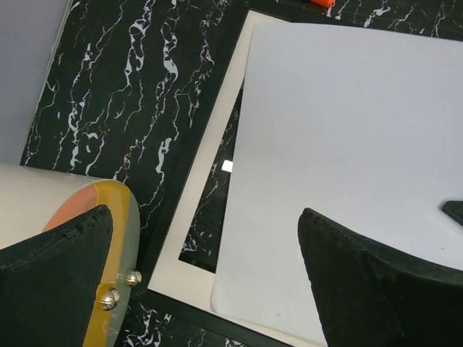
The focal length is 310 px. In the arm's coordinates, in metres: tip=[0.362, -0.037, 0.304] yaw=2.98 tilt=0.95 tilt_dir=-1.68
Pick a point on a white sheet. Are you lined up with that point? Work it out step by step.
White sheet: at (371, 141)
Where the gripper would land if lowered vertically: (221, 204)
Gap right in the image ≈ 0.181 m
Gap up in the image ≈ 0.076 m
Image right, in the arm's axes = (cos(yaw), sin(yaw)) = (cos(2.98), sin(2.98)) = (-0.987, 0.161)
Image up, in the arm's axes = (-sin(yaw), cos(yaw)) = (-0.161, -0.987)
Move = gap right × image right + gap up × image up = 0.181 × (-0.987, 0.161) + 0.076 × (-0.161, -0.987) = (-0.191, -0.046) m
Target = tip + move = (0.362, -0.037) + (-0.191, -0.046) = (0.171, -0.083) m
Length of the move = √((-0.191)² + (-0.046)²) = 0.196 m
Lined up (within 0.02 m)? 0.196 ≥ 0.02, so no
